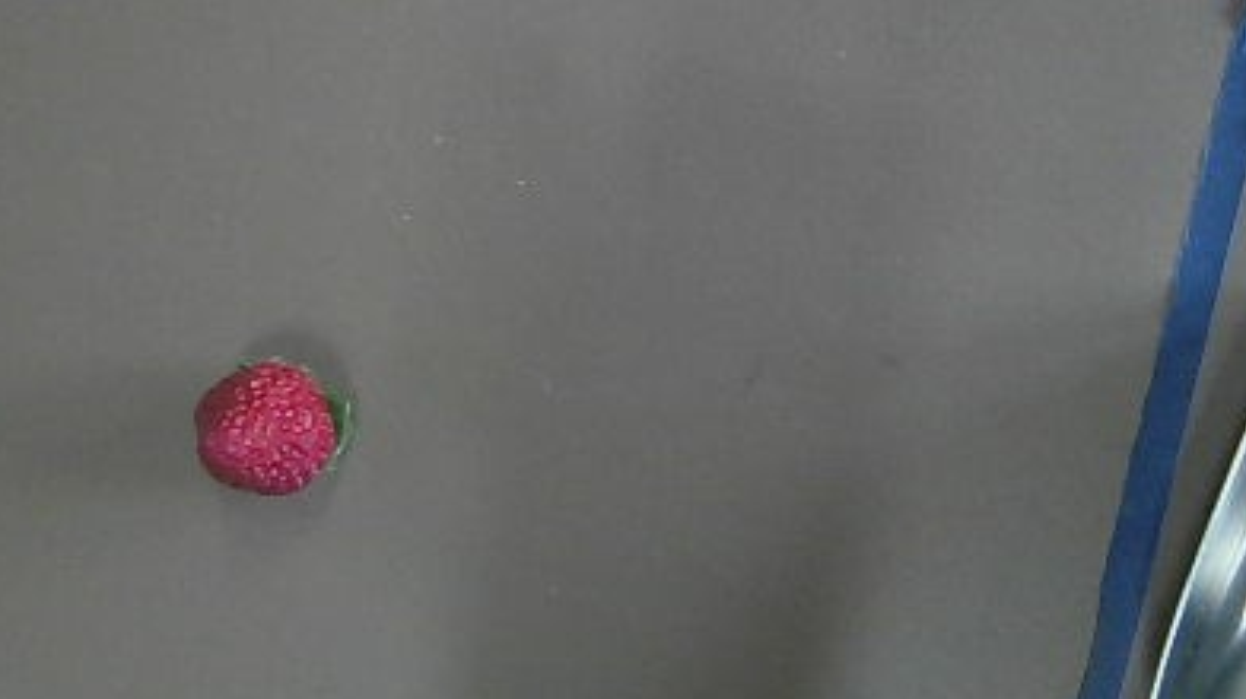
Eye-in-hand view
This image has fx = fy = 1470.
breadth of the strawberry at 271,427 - 3 cm
